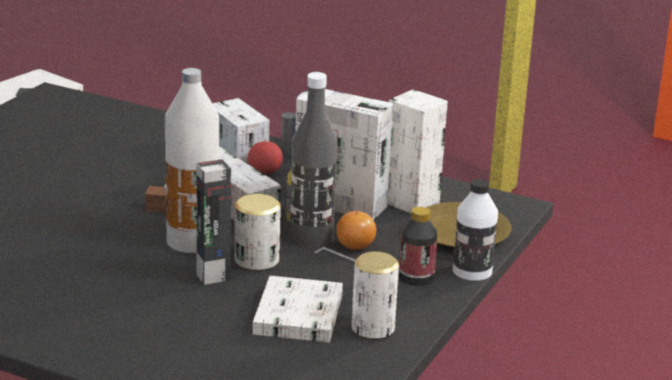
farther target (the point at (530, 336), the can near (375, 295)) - The point at (530, 336)
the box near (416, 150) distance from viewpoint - 2.55 meters
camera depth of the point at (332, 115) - 2.53 meters
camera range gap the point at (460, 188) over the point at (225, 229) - 0.40 meters
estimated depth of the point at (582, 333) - 3.92 meters
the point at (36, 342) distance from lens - 2.17 meters
